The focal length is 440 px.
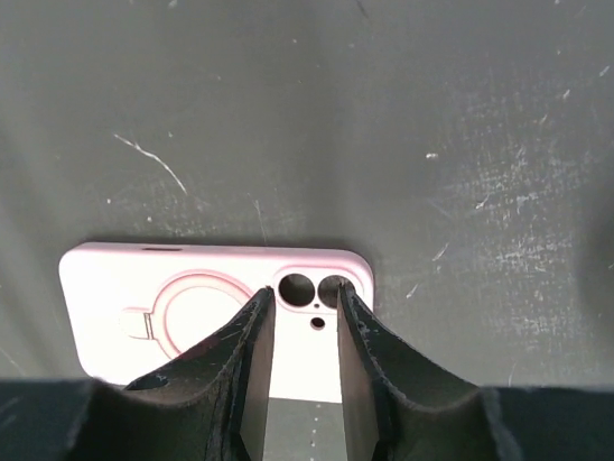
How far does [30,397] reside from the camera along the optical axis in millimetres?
33

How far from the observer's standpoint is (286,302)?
0.653 feet

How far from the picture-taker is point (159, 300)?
0.210 m

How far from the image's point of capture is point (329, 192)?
189mm

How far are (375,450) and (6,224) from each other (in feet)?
0.755

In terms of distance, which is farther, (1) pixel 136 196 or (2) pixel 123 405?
(1) pixel 136 196

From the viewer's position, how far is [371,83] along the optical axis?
173 millimetres

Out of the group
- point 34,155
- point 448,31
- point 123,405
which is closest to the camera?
point 123,405

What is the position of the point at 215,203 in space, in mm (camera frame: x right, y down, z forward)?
(-41, -12, 200)

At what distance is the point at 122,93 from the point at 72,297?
102 mm

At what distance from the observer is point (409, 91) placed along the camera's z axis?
0.172m

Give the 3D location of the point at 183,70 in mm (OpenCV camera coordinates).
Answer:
(-51, -67, 184)

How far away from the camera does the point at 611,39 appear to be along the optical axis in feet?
0.507

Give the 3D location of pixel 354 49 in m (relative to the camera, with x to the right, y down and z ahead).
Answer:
(0.019, -0.070, 0.170)

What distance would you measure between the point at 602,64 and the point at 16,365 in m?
0.320

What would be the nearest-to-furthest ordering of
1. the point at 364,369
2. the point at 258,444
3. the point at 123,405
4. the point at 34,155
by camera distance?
the point at 123,405
the point at 364,369
the point at 258,444
the point at 34,155

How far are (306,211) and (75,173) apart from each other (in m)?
0.110

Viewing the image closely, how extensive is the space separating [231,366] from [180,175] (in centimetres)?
13.2

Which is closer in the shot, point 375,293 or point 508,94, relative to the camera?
point 508,94

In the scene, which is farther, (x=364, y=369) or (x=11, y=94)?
(x=11, y=94)

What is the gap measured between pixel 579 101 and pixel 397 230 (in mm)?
85

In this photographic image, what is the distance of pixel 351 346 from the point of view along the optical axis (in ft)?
0.321

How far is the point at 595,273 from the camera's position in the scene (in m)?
0.180
